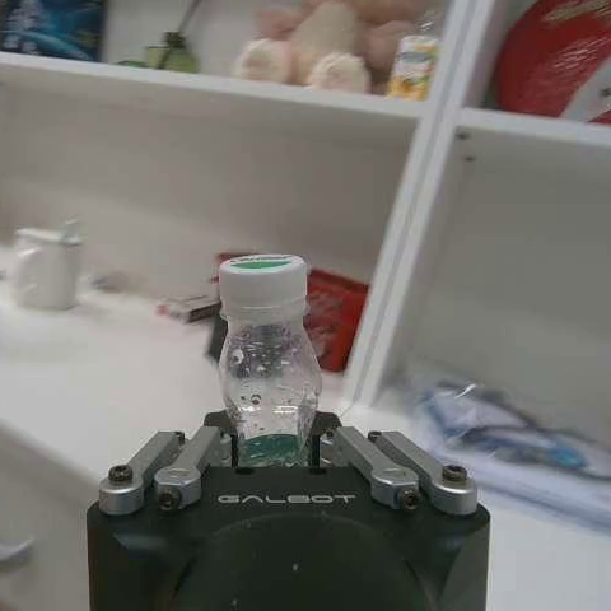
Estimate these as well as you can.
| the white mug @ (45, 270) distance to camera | 67 centimetres |
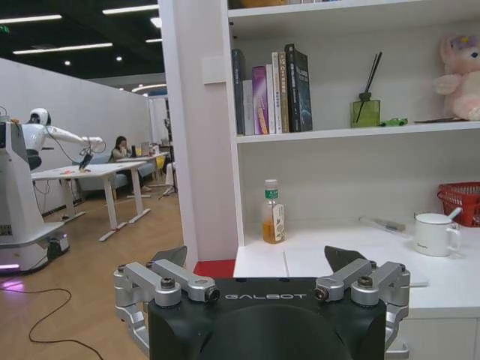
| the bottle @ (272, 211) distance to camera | 92 centimetres |
